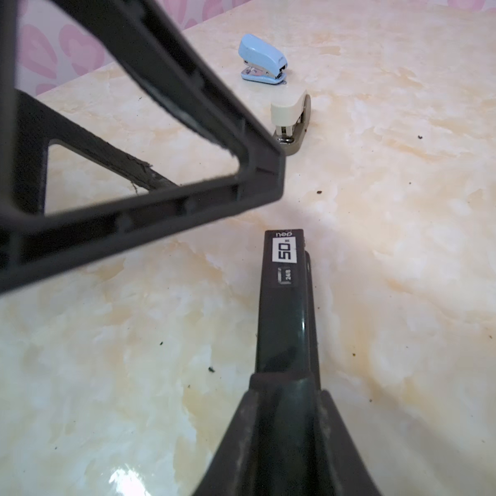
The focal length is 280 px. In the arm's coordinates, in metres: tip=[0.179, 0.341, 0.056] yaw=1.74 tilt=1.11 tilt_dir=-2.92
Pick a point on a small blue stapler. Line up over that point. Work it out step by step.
Small blue stapler: at (264, 59)
Where the gripper would land: (294, 426)
Error right in the image ≈ -0.023 m
Error up in the image ≈ 0.341 m
Image right, in the arm's axes = (cos(yaw), sin(yaw)) = (cos(1.74), sin(1.74)) = (-0.168, 0.986)
Image up, in the arm's axes = (-sin(yaw), cos(yaw)) = (-0.986, -0.168)
Move = error right × image right + error up × image up = -0.023 × (-0.168, 0.986) + 0.341 × (-0.986, -0.168) = (-0.332, -0.080) m
Goal = tip + move = (0.179, 0.341) + (-0.332, -0.080) = (-0.153, 0.261) m
Length of the move = √((-0.332)² + (-0.080)²) = 0.342 m
Lined up to begin with (within 0.02 m)? 0.342 ≥ 0.02, so no
